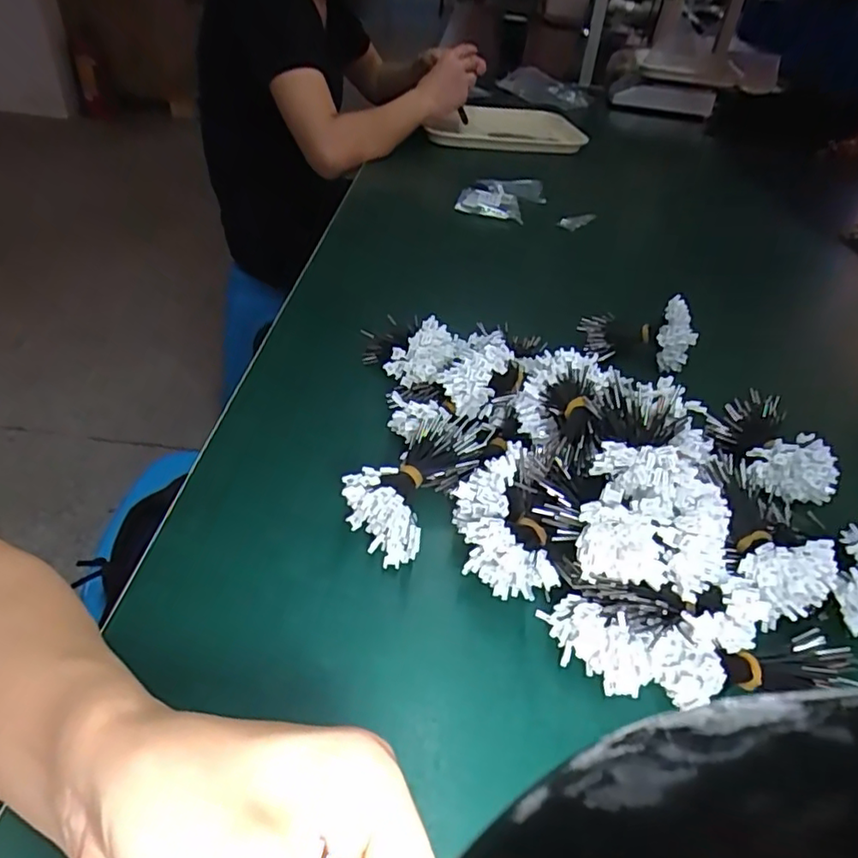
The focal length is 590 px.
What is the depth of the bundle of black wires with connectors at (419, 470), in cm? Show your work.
Endpoints: (482, 422), (382, 567)
Physical span ≈ 10.6 cm
Apparent span = √((482 - 382)² + (567 - 422)²) = 176 px
Depth = focal length · physical span / apparent span = 590 · 10.6 / 176 = 35.5 cm
